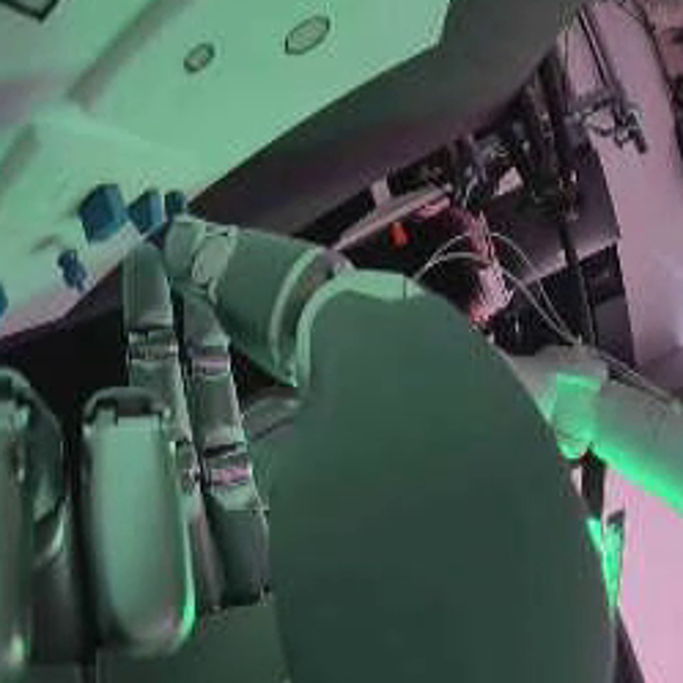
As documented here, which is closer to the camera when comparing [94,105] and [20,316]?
[94,105]

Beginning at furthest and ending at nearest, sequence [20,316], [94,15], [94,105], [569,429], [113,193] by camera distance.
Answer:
[569,429], [20,316], [113,193], [94,105], [94,15]

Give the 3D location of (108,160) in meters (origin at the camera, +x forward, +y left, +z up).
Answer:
(0.141, 0.105, 0.070)

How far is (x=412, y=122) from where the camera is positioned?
15.90 inches

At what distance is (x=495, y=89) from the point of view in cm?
40.8

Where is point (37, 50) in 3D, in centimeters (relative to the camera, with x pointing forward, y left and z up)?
(7.1, 8.4, 7.2)

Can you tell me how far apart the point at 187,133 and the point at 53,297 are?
186mm

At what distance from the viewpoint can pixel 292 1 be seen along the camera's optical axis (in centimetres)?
11.8

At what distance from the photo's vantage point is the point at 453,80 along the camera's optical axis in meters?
0.325

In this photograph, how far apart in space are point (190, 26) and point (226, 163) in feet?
0.473

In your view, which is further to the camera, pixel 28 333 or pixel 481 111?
pixel 481 111

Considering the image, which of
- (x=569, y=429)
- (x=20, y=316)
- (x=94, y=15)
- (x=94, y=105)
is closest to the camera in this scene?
(x=94, y=15)

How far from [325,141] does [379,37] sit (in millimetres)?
143

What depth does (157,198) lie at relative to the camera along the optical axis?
195mm

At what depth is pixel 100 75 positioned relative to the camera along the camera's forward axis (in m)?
0.097

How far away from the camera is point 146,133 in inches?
5.65

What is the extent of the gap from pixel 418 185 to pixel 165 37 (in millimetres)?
1614

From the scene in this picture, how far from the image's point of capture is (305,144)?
1.008 ft

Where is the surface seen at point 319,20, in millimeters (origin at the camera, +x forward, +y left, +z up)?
(140, 6, 113)

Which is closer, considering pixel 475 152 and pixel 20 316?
pixel 20 316

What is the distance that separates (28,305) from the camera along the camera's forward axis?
0.221m

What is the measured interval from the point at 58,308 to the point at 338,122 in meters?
0.288

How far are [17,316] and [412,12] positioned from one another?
33.0 centimetres
